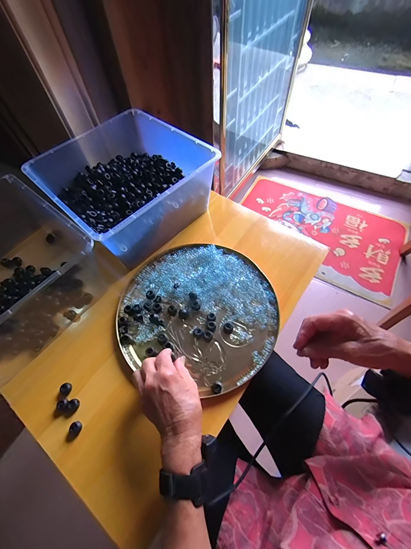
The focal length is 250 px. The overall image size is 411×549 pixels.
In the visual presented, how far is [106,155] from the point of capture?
0.67 m

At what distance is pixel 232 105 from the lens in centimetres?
81.4

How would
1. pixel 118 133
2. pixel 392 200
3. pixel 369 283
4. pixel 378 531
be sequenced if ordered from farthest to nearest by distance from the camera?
1. pixel 392 200
2. pixel 369 283
3. pixel 118 133
4. pixel 378 531

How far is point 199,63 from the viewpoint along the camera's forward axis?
652mm

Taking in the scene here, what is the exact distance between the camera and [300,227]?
47.89 inches

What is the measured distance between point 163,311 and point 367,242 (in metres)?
1.09

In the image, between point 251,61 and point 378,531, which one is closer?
point 378,531

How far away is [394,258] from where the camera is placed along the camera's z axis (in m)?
1.09

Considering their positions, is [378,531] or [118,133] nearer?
[378,531]

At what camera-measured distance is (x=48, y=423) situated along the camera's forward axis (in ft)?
1.27

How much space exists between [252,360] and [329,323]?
0.15 m

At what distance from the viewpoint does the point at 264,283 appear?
1.590 ft

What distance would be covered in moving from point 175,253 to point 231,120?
23.41 inches

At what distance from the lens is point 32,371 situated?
0.42 metres

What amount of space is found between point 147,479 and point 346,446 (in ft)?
1.01

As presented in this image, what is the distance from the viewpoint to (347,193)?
4.360 feet

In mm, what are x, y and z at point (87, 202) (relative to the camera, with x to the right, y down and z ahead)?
(-248, -152, 517)

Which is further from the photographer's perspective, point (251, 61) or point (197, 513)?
point (251, 61)

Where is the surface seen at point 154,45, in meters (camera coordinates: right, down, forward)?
(-0.122, -0.543, 0.584)

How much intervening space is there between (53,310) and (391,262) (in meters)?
1.27

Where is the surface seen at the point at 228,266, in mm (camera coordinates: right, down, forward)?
(48, -17, 502)

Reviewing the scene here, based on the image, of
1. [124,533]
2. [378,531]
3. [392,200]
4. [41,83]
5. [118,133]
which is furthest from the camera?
[392,200]

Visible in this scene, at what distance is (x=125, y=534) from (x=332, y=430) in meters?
0.33
